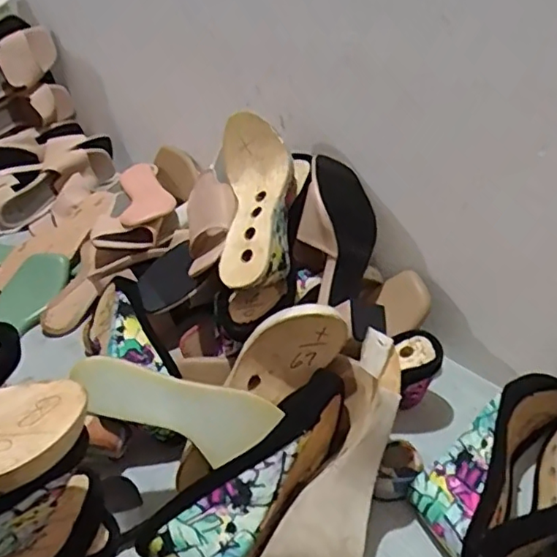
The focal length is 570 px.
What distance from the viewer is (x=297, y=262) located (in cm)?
68.7

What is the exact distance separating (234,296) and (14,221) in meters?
0.495

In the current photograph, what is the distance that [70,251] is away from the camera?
0.842 m

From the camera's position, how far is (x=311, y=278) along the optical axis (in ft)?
2.223

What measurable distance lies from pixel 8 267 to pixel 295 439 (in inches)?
21.83

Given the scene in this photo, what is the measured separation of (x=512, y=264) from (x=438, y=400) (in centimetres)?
18.6

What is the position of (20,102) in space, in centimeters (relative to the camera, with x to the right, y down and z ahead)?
(-46.4, -31.7, 103.0)

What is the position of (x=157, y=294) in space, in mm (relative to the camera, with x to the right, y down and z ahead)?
(-148, 19, 698)

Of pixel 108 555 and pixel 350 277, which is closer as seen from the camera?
pixel 108 555

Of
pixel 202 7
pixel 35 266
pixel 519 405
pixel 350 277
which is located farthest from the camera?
pixel 202 7

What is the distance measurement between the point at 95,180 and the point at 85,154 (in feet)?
0.165

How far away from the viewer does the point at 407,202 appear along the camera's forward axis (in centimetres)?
71.3

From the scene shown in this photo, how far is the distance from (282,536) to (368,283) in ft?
1.086

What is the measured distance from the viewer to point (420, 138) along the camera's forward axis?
697mm

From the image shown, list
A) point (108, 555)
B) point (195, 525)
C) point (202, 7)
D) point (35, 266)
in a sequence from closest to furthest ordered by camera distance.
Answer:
point (108, 555) → point (195, 525) → point (35, 266) → point (202, 7)

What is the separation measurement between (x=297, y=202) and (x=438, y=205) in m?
0.180

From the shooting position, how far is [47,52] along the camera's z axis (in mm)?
1026

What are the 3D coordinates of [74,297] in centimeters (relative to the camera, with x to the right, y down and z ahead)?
(-28.1, 2.6, 78.8)

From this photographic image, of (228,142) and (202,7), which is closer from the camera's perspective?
(228,142)

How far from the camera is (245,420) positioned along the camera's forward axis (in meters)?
0.554

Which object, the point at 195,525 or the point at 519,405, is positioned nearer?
the point at 195,525

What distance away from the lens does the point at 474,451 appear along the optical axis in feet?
1.811

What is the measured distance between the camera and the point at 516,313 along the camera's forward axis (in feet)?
2.253
